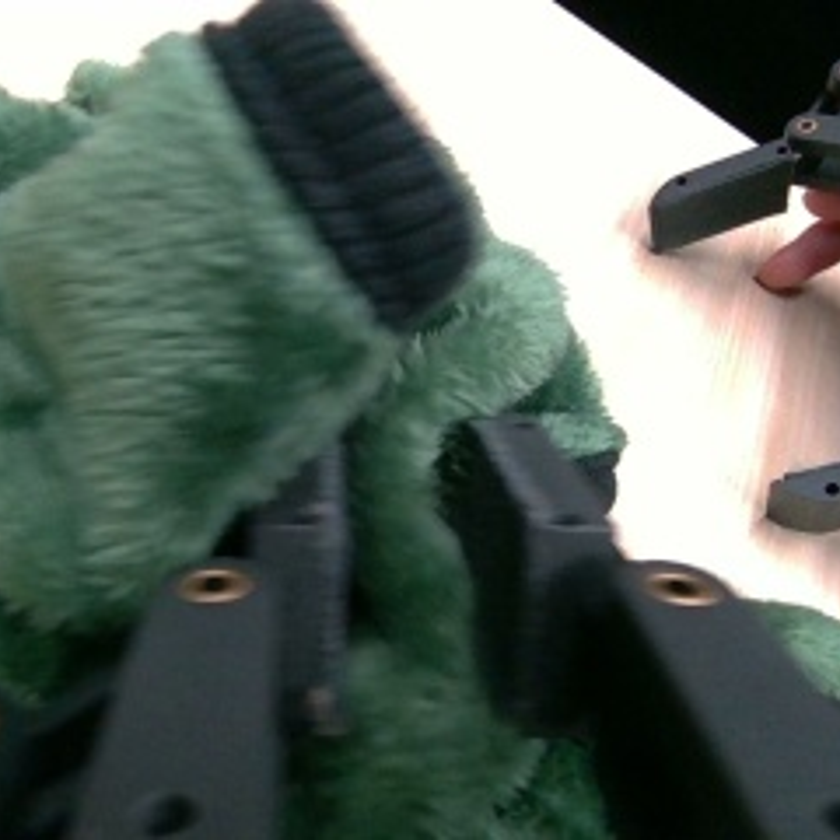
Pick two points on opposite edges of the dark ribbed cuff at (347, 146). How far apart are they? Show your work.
Actual size ≈ 1.4 cm
Edge pixels: (289, 188), (403, 107)
Size in the image = √((403 - 289)² + (188 - 107)²) = 140 px
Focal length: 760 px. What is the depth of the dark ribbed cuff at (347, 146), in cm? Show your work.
Depth = focal length × actual size / size in the image = 760 × 1.4 / 140 = 7.6 cm
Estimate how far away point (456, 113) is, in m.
0.24
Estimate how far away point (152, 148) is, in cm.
7.6
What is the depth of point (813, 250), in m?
0.24
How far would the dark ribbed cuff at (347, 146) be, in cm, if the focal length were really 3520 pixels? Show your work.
Depth = focal length × actual size / size in the image = 3520 × 1.4 / 140 = 35.2 cm
